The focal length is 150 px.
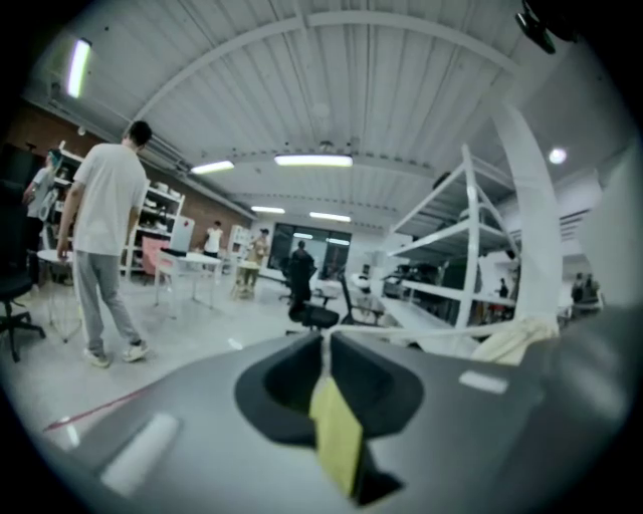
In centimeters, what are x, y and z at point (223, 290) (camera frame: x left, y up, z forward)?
(232.8, -76.4, 311.1)

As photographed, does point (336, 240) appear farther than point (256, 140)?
Yes

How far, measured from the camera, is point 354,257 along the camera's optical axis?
498.1cm

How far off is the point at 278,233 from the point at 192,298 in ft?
11.461

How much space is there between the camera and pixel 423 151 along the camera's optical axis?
65.66 inches

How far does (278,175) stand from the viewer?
3251 millimetres

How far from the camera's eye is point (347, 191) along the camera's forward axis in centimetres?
348.0

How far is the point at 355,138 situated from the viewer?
5.950ft

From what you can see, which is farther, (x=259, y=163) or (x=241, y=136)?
(x=259, y=163)

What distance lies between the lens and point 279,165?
9.264 feet

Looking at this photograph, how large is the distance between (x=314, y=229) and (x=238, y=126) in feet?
11.877

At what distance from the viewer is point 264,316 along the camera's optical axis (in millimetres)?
2323

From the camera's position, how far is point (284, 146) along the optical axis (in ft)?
7.257

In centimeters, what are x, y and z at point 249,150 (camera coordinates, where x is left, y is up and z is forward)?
(140.2, 205.8, 234.6)

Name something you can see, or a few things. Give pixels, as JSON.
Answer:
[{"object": "person", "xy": [105, 252]}, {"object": "bag", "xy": [512, 340]}]

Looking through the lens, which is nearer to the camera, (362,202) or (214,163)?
(214,163)

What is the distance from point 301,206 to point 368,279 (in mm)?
3224

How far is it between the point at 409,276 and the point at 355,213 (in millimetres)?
3188
